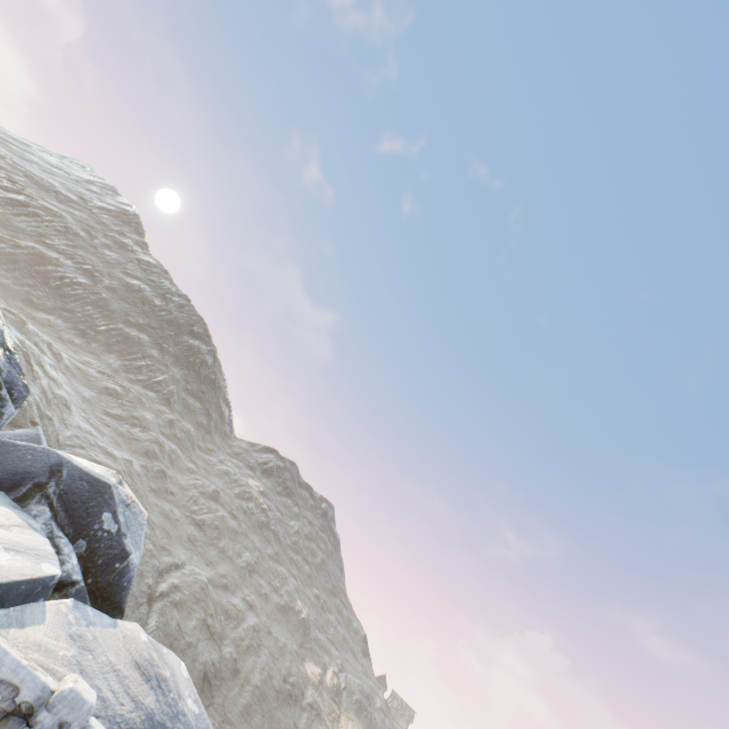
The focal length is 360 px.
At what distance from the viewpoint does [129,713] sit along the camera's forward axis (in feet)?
31.6

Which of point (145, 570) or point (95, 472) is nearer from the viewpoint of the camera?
point (95, 472)

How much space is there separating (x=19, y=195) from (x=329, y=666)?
96.4m

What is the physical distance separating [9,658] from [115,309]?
81026 mm

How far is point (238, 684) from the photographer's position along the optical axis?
104 ft

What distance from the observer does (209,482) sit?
213 feet

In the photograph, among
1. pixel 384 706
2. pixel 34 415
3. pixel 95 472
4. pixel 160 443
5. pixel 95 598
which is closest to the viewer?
pixel 95 598

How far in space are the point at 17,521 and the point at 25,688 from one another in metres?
7.25

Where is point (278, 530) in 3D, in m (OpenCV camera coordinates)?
(-18.21, 35.10, 77.19)

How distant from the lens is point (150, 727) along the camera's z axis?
9984 mm

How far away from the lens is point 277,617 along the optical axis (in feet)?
165

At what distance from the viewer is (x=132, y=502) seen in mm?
16453

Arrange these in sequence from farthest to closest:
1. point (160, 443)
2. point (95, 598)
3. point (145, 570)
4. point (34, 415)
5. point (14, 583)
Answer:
point (160, 443), point (145, 570), point (34, 415), point (95, 598), point (14, 583)

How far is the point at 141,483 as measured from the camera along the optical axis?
138 feet

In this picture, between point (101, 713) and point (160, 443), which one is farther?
point (160, 443)

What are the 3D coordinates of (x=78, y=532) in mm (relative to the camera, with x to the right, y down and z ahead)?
(-10929, 6410, 13906)

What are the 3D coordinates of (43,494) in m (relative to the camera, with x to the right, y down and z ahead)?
(-11.77, 4.79, 13.38)

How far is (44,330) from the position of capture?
55125mm

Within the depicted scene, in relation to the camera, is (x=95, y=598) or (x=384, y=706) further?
(x=384, y=706)

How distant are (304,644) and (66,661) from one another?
5570 centimetres

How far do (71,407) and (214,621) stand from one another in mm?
26496

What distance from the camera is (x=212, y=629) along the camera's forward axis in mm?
33562

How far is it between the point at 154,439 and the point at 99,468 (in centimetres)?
4266
